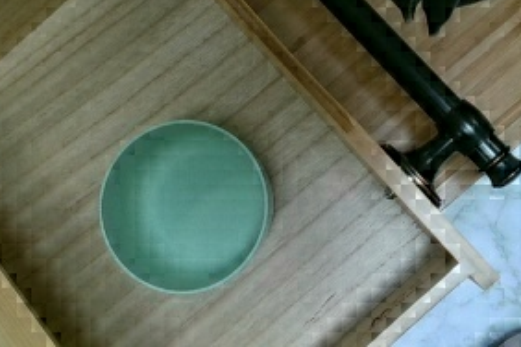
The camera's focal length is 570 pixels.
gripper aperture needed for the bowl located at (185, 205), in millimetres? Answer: Roughly 115 millimetres
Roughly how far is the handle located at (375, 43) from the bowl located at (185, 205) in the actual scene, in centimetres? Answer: Roughly 18.2 centimetres
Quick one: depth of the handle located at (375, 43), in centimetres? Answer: Roughly 36.7 centimetres
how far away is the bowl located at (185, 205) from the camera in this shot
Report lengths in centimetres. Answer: Roughly 41.7 centimetres
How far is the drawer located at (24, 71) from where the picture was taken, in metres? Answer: Roughly 0.445 metres
